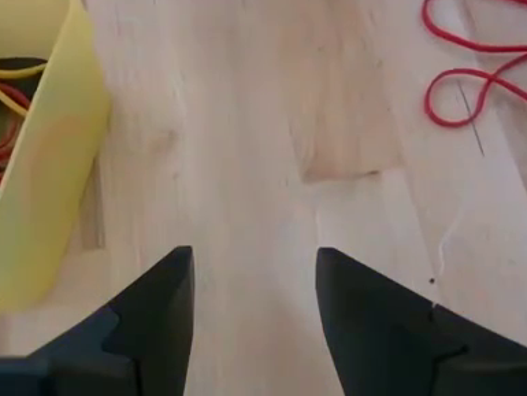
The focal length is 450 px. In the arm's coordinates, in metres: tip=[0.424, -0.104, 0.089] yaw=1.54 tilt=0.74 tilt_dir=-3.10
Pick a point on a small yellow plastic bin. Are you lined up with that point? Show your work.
Small yellow plastic bin: at (7, 0)
Spot straight below the gripper: (254, 305)
Gap right in the image ≈ -0.091 m
Gap up in the image ≈ 0.108 m
Image right, in the arm's axes = (cos(yaw), sin(yaw)) = (cos(1.54), sin(1.54)) = (0.031, 1.000)
Image up, in the arm's axes = (-sin(yaw), cos(yaw)) = (-1.000, 0.031)
Move = gap right × image right + gap up × image up = -0.091 × (0.031, 1.000) + 0.108 × (-1.000, 0.031) = (-0.111, -0.088) m
Target = tip + move = (0.424, -0.104) + (-0.111, -0.088) = (0.313, -0.192) m
Distance to move = √((-0.111)² + (-0.088)²) = 0.142 m
Lined up (within 0.02 m)? 0.142 ≥ 0.02, so no
